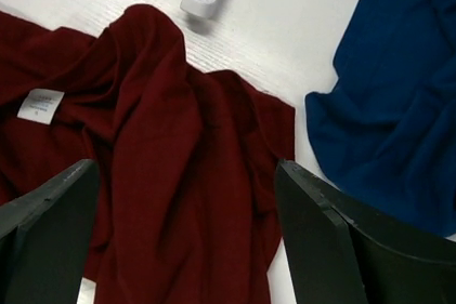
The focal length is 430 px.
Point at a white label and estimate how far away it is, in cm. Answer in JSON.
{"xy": [40, 105], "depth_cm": 36.2}
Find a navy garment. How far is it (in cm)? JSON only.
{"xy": [422, 130], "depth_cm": 33.3}
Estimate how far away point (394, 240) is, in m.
0.07
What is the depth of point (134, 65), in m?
0.34
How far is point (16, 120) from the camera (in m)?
0.36
